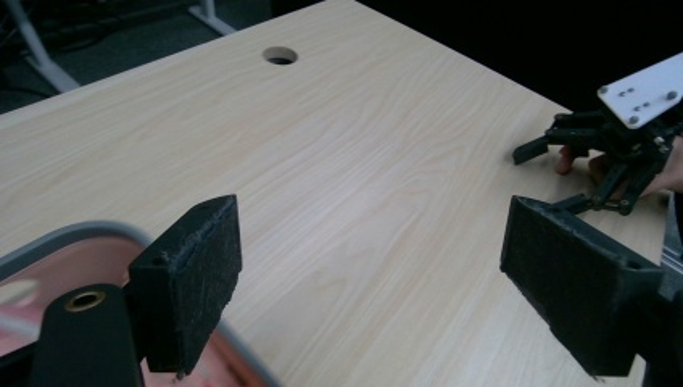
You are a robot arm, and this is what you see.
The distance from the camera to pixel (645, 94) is 32.0 centimetres.
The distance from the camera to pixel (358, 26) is 58.1 centimetres.
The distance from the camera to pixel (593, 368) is 6.9 centimetres.
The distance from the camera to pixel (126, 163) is 33.6 centimetres.
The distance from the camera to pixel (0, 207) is 28.7 centimetres.
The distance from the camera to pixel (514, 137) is 46.3 centimetres.
